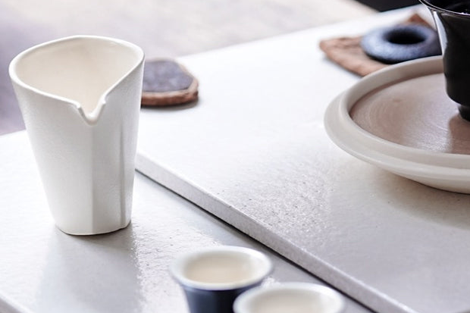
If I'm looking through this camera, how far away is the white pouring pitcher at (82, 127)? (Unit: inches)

Close to 39.2 in.

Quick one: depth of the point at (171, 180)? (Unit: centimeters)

Somewhere near 108.1 cm.

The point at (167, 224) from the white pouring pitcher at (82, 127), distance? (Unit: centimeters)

Around 7.8 cm.

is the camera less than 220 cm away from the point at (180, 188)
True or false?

true

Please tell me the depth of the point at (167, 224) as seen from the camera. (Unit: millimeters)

About 1045 mm from the camera.

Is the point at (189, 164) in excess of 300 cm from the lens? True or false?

false

